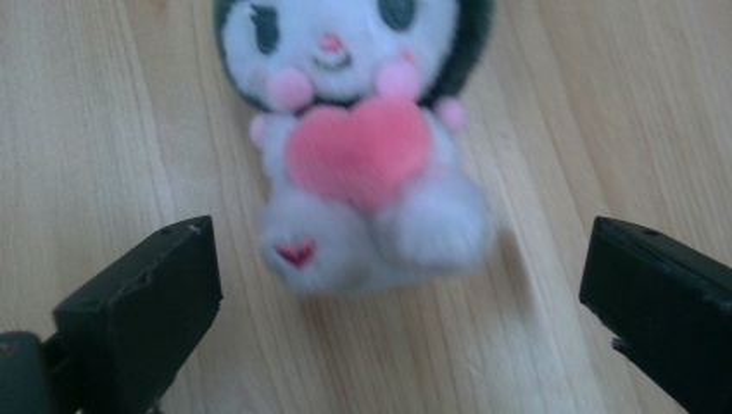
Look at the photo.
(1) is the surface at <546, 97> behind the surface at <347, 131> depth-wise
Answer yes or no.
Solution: yes
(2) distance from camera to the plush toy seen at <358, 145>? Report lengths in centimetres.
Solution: 8.7
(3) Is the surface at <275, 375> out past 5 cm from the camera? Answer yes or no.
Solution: yes
